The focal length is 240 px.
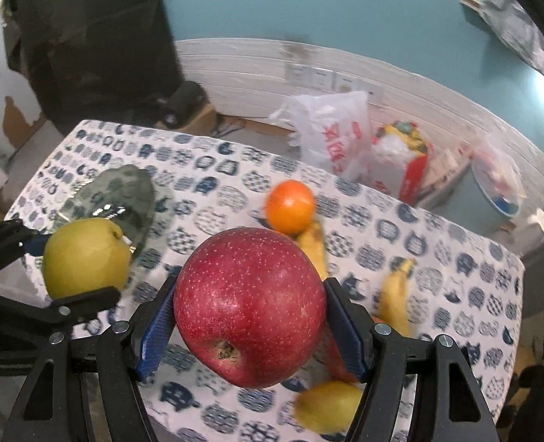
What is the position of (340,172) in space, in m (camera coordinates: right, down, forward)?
(0.233, -0.162, 0.764)

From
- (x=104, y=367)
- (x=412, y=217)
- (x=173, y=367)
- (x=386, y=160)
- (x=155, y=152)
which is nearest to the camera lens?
(x=104, y=367)

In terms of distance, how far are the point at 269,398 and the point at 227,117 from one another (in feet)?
3.51

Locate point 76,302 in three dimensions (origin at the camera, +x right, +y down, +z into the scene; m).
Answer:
(-0.117, 0.050, 0.101)

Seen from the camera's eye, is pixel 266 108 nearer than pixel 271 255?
No

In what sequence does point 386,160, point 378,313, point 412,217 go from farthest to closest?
point 386,160 > point 412,217 > point 378,313

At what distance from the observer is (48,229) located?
0.34 m

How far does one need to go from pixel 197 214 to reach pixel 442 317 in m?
0.38

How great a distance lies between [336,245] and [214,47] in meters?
0.87

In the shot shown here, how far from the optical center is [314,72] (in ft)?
2.23

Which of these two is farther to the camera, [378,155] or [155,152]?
[378,155]

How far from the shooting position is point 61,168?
1.400 ft

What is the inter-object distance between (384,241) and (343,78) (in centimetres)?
60.8

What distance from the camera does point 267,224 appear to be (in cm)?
32.4

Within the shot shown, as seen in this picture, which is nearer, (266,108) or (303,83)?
(303,83)

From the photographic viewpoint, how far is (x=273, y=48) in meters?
0.66

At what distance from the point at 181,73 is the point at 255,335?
1132 mm

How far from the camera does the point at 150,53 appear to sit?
66.5 centimetres

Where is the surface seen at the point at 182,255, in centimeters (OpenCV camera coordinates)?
(-11.4, 4.4, 28.6)

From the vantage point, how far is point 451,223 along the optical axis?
295mm

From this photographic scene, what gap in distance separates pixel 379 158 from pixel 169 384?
2.174ft

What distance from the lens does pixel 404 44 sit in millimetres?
459

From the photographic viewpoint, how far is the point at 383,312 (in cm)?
24.8
